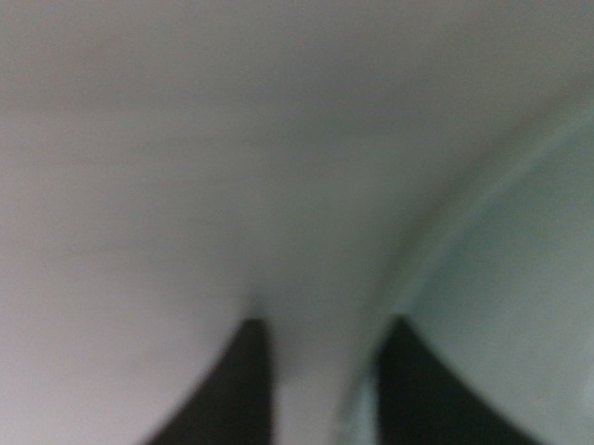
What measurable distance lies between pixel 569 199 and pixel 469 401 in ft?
0.151

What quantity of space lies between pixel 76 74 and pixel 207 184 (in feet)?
0.087

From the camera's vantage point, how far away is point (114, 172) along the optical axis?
0.310ft

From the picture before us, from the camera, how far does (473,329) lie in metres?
0.112

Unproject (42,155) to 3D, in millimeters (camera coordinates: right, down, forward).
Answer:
(-41, -11, 91)

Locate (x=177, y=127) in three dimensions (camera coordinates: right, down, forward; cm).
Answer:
(-2.0, -1.6, 9.3)

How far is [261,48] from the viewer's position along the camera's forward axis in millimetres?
90

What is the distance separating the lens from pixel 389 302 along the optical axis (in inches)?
4.29

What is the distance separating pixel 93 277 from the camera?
10.0 cm

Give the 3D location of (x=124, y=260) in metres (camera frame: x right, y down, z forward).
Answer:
(-0.031, 0.007, 0.100)

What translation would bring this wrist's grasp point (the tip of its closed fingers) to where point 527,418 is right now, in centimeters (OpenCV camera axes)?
(4.5, 1.2, 0.4)

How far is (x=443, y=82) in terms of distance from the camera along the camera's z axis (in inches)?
3.73

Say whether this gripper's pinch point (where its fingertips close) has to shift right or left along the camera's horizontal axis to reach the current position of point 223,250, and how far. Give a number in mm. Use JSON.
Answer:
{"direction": "left", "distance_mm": 19}

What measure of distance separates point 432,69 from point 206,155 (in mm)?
41

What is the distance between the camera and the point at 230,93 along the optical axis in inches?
3.60

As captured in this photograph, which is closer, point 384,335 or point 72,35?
point 72,35

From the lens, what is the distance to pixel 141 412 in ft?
0.367

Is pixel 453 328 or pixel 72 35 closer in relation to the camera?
pixel 72 35

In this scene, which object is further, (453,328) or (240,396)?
(453,328)

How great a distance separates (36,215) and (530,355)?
0.326 ft

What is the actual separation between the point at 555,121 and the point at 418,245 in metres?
0.032

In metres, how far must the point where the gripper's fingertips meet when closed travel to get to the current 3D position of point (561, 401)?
0.053

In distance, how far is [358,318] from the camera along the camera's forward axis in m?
0.109

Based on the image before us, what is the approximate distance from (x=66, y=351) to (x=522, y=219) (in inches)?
3.49
